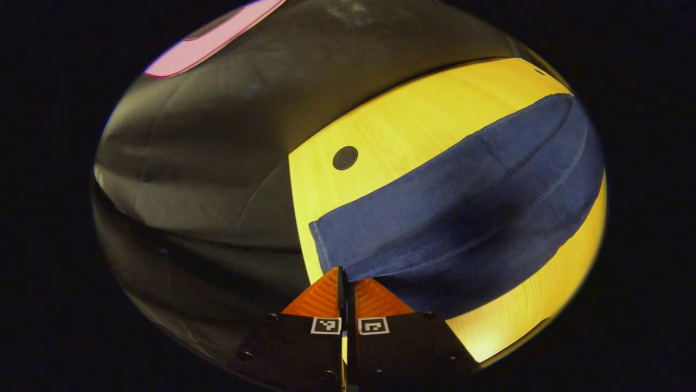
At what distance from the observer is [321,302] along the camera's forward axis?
0.08 meters

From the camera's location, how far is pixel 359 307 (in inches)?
3.05

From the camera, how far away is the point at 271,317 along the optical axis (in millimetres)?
57

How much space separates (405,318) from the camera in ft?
0.20
